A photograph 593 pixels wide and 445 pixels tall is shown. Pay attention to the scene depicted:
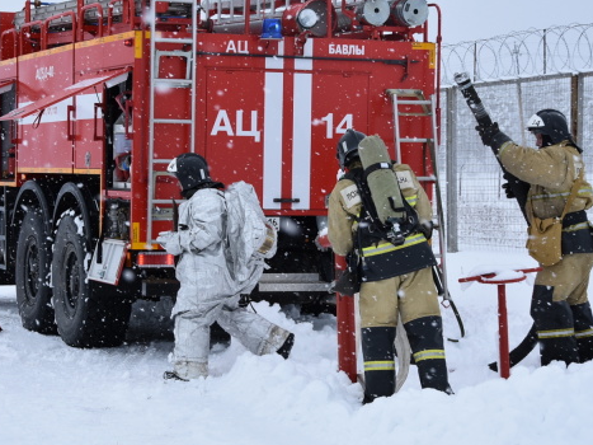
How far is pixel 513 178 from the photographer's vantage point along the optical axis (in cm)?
761

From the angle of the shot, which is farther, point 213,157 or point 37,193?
point 37,193

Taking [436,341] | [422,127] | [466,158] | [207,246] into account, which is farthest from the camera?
[466,158]

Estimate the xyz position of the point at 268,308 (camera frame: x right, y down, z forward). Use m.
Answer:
(-0.24, 0.73, 9.49)

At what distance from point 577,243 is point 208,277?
2520 millimetres

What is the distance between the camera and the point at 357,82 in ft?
29.9

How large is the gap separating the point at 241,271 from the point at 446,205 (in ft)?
19.9

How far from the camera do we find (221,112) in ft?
28.6

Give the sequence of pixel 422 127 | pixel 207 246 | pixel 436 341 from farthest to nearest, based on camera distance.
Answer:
1. pixel 422 127
2. pixel 207 246
3. pixel 436 341

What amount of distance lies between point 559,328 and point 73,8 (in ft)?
18.3

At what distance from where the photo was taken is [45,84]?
1037 cm

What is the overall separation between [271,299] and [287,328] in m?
0.28

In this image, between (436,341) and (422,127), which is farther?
(422,127)

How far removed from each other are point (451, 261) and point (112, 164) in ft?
18.7

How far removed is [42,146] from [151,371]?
2.95 metres

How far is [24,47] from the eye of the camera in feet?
36.7

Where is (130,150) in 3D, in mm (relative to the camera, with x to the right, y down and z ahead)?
(-1320, -569, 8731)

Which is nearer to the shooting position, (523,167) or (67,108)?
(523,167)

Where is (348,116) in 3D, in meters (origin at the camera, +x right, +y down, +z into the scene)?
(0.42, -0.87, 9.08)

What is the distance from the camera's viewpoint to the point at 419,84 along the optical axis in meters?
9.29

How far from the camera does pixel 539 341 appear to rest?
753 centimetres

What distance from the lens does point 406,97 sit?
9.20 meters

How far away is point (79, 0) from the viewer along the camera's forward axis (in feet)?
32.0
